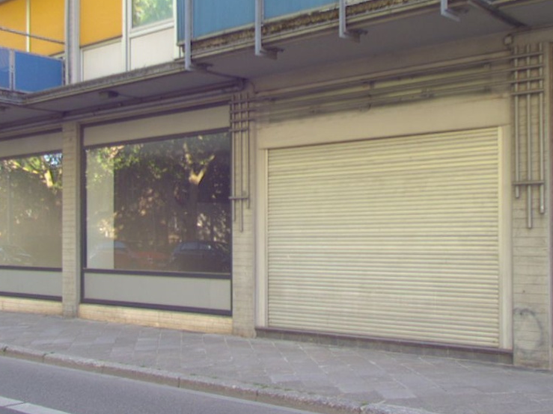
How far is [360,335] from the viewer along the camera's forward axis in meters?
9.45

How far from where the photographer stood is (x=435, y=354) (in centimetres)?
881

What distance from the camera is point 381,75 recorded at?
363 inches

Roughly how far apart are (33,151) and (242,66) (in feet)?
19.3

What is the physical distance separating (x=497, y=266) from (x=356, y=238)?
6.03 feet

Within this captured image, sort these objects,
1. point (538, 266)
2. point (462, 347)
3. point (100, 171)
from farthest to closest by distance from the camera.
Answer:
1. point (100, 171)
2. point (462, 347)
3. point (538, 266)

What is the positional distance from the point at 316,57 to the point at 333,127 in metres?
0.91

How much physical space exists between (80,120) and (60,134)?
79 centimetres

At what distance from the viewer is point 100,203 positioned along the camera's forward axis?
13243 millimetres

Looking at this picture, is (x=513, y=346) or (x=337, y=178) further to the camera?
(x=337, y=178)

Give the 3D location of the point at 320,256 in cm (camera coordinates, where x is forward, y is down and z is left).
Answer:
(986, 64, -57)

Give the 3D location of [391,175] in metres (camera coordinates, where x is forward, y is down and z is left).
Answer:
(9.28, -0.36, -1.39)

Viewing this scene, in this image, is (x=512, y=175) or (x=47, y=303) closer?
(x=512, y=175)

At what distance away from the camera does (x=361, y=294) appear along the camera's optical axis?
9.48 m

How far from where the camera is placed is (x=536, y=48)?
8151 mm

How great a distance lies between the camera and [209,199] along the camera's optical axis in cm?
2155

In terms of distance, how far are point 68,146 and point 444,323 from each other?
291 inches

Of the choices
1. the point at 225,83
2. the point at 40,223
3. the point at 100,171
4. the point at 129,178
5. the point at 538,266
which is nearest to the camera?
the point at 538,266

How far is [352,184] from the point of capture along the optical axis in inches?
377

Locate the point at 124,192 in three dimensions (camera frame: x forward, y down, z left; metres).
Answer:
(18.93, -0.37, 3.90)

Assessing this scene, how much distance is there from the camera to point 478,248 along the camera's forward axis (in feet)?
28.2

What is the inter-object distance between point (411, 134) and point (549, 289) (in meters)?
2.37

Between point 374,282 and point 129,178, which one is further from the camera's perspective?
point 129,178
